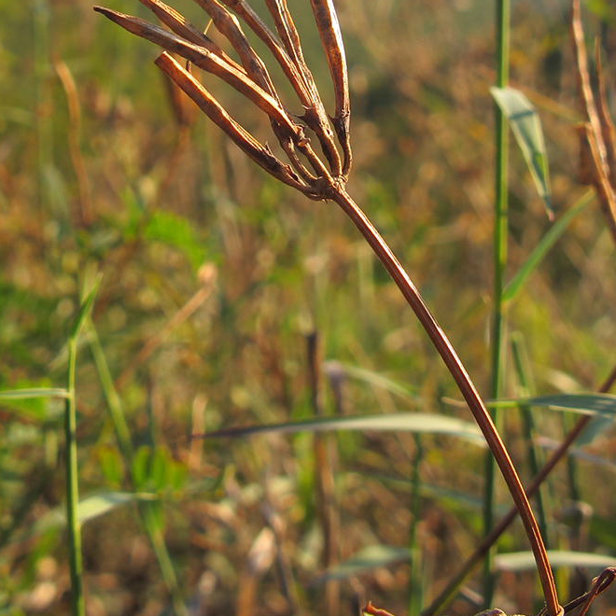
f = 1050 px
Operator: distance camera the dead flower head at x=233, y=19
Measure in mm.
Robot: 102 mm
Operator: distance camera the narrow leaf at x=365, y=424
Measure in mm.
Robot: 137 mm
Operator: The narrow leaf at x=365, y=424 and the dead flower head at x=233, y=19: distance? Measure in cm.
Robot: 6.1 cm
